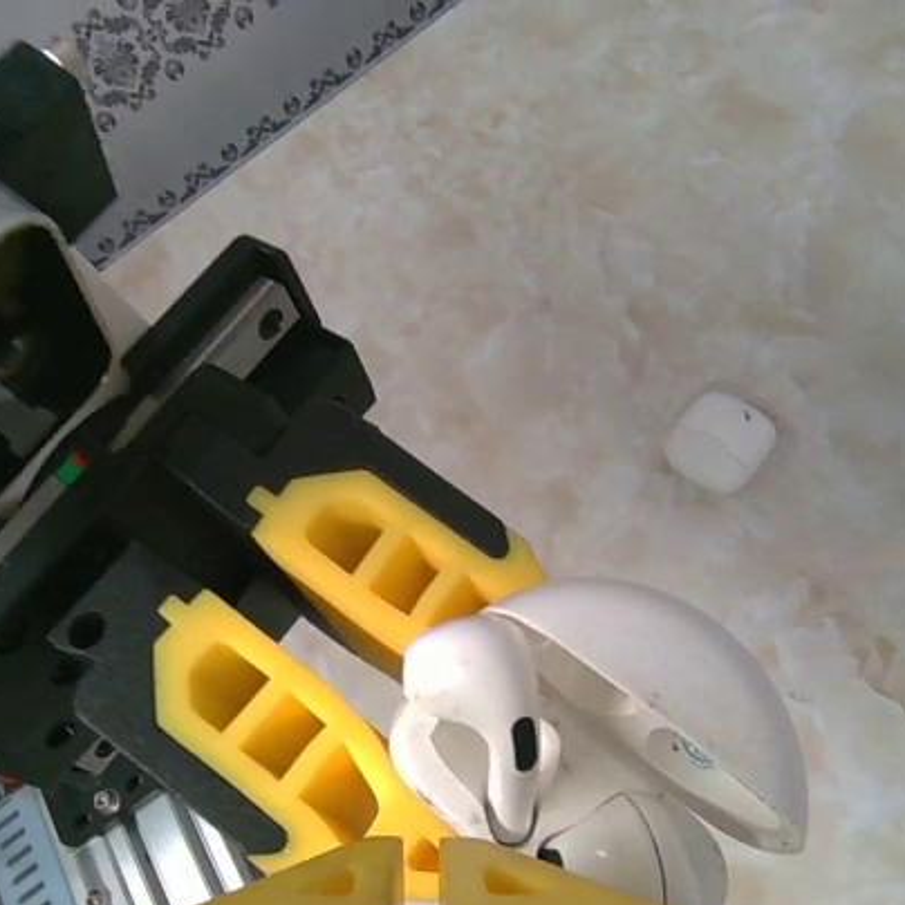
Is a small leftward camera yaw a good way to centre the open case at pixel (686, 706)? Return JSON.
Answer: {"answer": "no"}
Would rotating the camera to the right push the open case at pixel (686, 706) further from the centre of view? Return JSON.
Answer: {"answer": "no"}
